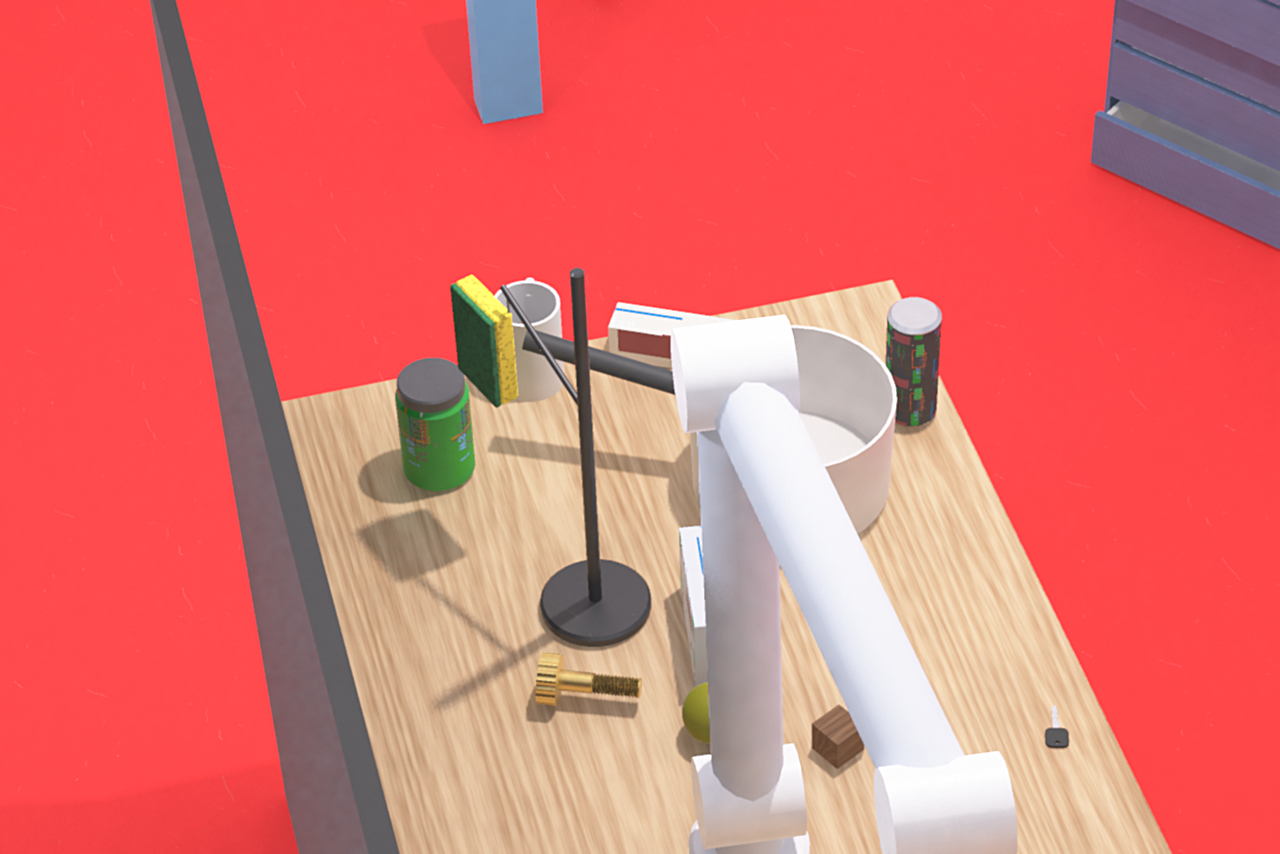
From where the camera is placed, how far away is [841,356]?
10.068 ft

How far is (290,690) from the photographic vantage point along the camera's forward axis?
2821 mm

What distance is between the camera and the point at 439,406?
2.995 meters

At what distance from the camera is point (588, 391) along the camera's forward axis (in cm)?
275.6

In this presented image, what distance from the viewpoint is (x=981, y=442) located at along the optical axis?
399.1 cm

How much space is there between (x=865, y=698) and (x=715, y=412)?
259 mm

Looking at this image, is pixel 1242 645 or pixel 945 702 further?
pixel 1242 645

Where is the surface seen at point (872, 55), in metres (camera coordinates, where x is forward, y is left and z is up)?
(4.569, -0.340, 0.544)

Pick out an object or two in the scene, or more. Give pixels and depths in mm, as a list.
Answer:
- sponge (484, 341): 2850 mm
- jar (434, 424): 3006 mm

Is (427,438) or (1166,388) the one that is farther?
(1166,388)

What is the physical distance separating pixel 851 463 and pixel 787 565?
0.644m

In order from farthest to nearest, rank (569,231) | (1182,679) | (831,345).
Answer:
(569,231), (1182,679), (831,345)

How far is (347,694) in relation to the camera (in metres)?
2.165

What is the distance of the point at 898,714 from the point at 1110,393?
1886 mm

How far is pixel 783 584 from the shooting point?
117.14 inches

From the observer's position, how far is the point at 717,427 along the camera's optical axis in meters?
2.366

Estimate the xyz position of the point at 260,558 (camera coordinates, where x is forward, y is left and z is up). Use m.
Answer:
(2.892, 0.351, -0.122)

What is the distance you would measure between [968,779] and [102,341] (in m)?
2.224
